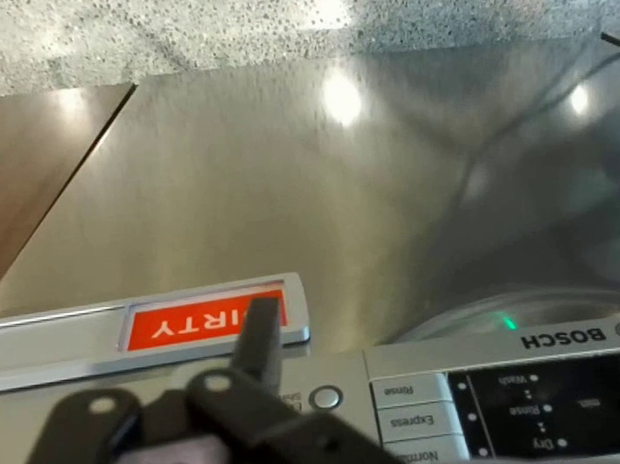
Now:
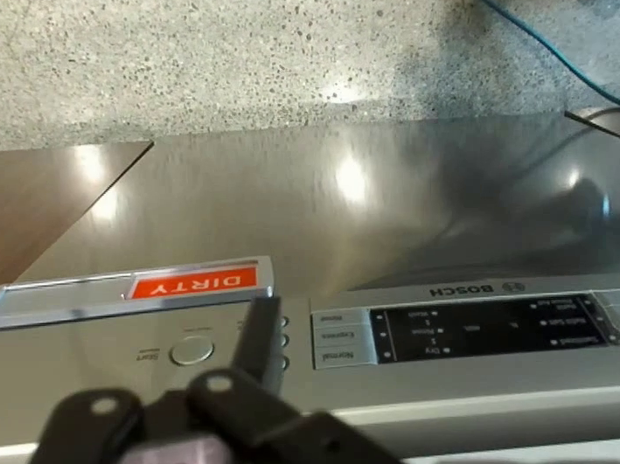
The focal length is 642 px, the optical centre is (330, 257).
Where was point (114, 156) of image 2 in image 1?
[91, 105]
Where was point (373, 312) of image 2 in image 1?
[453, 378]
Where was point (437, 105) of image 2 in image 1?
[454, 28]
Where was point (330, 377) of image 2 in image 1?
out of view
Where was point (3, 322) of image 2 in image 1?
out of view
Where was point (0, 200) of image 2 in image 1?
out of view
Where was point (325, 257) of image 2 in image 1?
[364, 264]
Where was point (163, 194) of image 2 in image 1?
[152, 163]
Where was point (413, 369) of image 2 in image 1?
out of view
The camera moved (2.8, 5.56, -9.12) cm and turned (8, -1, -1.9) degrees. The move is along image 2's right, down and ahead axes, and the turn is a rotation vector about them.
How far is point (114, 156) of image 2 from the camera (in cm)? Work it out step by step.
Match in image 1: (91, 105)
Lens distortion: small
With the camera's turn undone = (91, 105) rotated by (-8, 1, 1.9) degrees = (113, 190)
Shift in y = 190 − 156 = 34 px
Pixels from centre = 190 − 257 = -67 px
Depth = (focal length × move down − pixels from centre × move ahead) ÷ shift = (642 × 5.56 − (-67) × (-9.12)) ÷ 34 = (3569.52 − 611.04) ÷ 34 = 2958.48 ÷ 34 = 87.0 cm
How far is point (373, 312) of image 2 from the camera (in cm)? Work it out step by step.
Match in image 1: (453, 378)
Lens distortion: small
With the camera's turn undone = (453, 378) rotated by (-8, 1, 1.9) degrees = (464, 479)
Shift in y = 479 − 312 = 167 px
Pixels from centre = 479 − 257 = 222 px
Depth = (focal length × move down − pixels from centre × move ahead) ÷ shift = (642 × 5.56 − 222 × (-9.12)) ÷ 167 = (3569.52 − (-2024.64)) ÷ 167 = 5594.16 ÷ 167 = 33.5 cm
